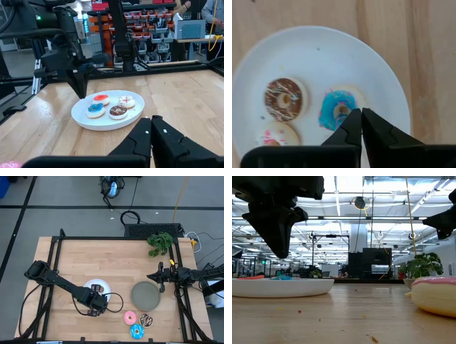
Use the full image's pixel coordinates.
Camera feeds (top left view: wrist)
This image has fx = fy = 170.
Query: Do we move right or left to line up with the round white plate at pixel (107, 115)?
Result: left
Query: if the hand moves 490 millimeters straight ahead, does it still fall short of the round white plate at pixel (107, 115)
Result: no
